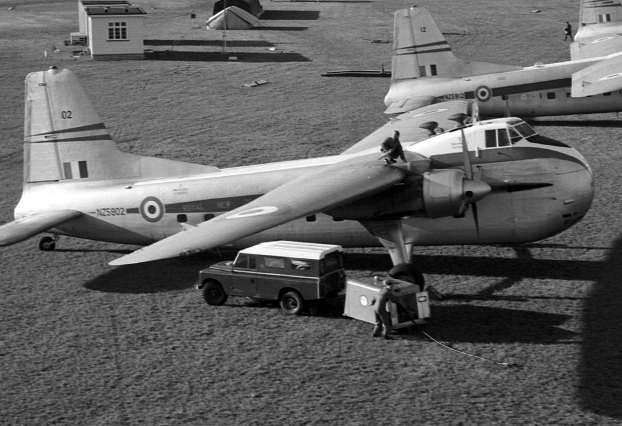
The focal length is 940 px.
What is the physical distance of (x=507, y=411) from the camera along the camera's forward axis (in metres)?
17.5

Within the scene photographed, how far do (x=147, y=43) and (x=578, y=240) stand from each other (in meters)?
49.0

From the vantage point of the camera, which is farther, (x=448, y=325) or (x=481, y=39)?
(x=481, y=39)

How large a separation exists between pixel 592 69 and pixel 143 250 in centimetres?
2584

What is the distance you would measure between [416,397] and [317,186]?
6.20m

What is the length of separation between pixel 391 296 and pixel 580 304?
4.93m

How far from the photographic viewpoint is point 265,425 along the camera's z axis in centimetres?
1742

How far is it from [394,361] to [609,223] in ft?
37.5

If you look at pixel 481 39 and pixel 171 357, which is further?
pixel 481 39

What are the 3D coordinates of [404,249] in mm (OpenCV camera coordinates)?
(2357, 921, 23610)

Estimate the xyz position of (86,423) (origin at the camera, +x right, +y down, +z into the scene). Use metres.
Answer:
(-4.09, 3.83, 17.72)

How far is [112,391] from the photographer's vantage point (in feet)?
62.2

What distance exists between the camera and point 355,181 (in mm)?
22474

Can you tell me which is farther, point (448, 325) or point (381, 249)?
point (381, 249)

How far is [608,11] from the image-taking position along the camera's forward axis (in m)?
53.2

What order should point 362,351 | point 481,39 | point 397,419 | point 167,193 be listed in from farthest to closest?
1. point 481,39
2. point 167,193
3. point 362,351
4. point 397,419

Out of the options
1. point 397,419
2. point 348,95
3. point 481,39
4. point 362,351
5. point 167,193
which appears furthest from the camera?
point 481,39

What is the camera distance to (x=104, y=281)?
25.1 m

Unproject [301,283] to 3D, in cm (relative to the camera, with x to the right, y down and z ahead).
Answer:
(-23, 168, 2254)

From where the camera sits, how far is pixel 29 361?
20430mm

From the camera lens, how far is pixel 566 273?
2460cm

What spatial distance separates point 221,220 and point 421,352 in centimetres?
525

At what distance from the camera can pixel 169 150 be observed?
3864cm
